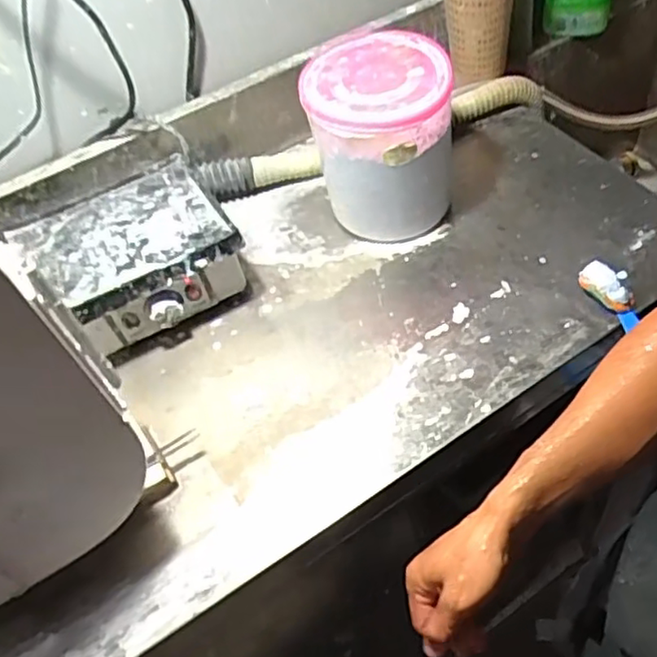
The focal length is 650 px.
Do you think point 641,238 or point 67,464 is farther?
point 641,238

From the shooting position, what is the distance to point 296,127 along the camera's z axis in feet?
3.049

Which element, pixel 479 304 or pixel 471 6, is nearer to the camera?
pixel 479 304

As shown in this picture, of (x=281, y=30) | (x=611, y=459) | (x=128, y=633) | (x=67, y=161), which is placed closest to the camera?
(x=611, y=459)

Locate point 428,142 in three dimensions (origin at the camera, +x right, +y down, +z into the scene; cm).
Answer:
(10.8, -18.9, 70.1)

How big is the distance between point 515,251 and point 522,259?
0.045 feet

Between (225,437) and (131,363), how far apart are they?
148 millimetres

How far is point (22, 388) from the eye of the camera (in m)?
0.448

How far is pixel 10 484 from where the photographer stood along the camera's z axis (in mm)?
481

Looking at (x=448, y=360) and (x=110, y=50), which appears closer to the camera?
(x=448, y=360)

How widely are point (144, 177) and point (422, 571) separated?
1.731ft

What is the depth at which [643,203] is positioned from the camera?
0.749m

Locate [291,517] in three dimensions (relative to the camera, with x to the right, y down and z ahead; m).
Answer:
(-0.033, 0.173, 0.582)

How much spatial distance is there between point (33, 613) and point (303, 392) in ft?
0.999

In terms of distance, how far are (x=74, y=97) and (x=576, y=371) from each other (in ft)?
2.067

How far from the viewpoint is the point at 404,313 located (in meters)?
0.715

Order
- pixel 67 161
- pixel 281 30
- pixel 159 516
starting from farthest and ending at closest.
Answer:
pixel 281 30 > pixel 67 161 > pixel 159 516

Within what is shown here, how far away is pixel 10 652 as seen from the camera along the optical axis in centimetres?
54.4

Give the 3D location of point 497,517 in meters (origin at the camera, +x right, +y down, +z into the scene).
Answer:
(0.128, 0.144, 0.465)

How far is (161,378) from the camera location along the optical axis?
71.2 centimetres

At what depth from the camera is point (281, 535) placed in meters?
0.572

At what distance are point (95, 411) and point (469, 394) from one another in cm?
33.5

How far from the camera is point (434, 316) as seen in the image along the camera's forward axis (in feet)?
2.322
